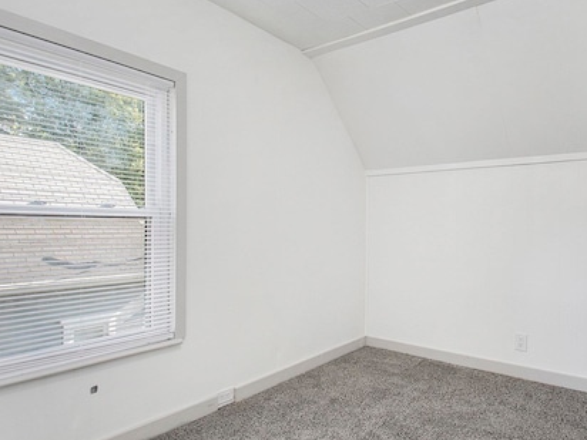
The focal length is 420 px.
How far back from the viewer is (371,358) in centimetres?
353

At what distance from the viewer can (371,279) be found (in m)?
3.87

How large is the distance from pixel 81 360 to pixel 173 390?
0.57 meters

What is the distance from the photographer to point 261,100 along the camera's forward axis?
9.51 ft

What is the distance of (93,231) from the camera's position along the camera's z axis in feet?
7.08

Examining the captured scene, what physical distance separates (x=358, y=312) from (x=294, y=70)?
2178 mm

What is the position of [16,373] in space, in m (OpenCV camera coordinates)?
(-1.14, 0.64, 1.92)

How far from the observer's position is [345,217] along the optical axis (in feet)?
12.0

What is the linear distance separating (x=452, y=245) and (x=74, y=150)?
2701 mm

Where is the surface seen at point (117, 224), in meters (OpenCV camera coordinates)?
(-0.88, 0.02, 2.25)

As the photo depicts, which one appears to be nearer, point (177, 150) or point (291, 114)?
point (177, 150)

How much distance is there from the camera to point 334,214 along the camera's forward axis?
11.6ft

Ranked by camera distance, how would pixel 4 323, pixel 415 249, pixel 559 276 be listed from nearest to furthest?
pixel 4 323
pixel 559 276
pixel 415 249

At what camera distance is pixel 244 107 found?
2787 millimetres

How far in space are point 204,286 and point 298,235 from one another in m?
0.89

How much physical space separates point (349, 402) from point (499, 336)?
1.31 m

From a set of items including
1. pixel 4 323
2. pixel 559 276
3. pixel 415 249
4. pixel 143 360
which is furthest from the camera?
pixel 415 249

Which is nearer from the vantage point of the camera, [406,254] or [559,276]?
[559,276]

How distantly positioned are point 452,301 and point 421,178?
3.50 feet

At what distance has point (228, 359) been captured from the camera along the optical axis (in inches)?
107

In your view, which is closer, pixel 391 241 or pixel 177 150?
pixel 177 150

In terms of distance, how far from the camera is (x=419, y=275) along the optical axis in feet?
11.6

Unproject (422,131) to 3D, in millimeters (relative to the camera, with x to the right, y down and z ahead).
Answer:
(1047, -713, 3244)
